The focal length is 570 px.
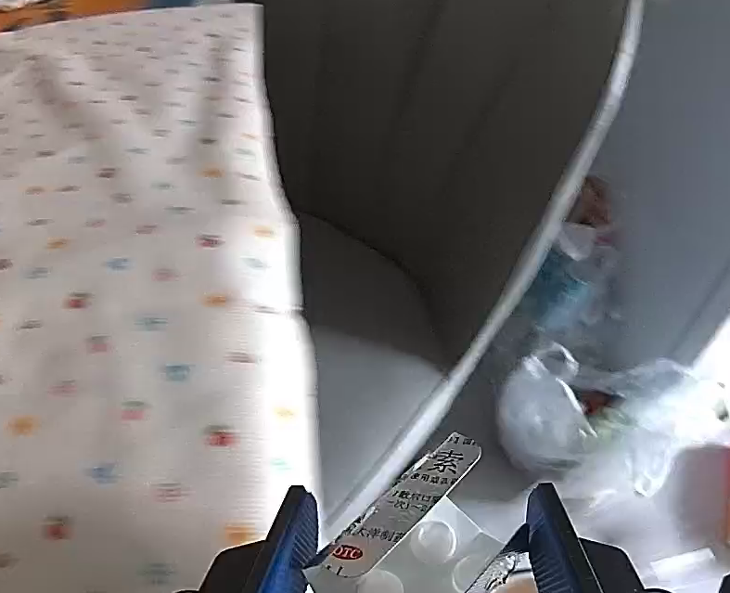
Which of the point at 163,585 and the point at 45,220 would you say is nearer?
the point at 163,585

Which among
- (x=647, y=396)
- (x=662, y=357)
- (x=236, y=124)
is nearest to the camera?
(x=236, y=124)

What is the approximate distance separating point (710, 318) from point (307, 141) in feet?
2.321

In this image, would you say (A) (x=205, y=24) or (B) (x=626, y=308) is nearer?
(A) (x=205, y=24)

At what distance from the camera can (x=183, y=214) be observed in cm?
23.4

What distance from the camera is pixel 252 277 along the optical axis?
0.704 feet

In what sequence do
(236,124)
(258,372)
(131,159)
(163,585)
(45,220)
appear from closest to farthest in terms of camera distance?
(163,585)
(258,372)
(45,220)
(131,159)
(236,124)

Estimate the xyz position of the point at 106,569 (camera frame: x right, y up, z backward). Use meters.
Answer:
(-0.070, -0.069, -0.127)

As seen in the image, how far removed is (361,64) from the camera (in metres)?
0.622

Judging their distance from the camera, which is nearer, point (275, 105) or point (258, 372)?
point (258, 372)

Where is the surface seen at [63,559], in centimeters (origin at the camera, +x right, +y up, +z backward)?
(-8.4, -6.8, -12.7)

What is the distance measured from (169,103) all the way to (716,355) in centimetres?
97.0

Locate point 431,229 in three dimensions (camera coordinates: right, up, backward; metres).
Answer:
(0.074, 0.075, -0.634)

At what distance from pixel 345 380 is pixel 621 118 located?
0.812 meters

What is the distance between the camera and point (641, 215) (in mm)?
983

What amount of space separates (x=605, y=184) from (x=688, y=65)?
321 millimetres

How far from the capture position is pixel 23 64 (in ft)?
1.126

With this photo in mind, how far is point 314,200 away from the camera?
2.385 feet

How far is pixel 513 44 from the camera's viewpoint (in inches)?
20.13

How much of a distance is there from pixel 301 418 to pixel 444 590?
9.0 centimetres

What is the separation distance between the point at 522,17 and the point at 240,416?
1.623 ft

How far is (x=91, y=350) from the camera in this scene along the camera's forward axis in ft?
0.584

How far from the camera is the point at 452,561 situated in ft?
0.353
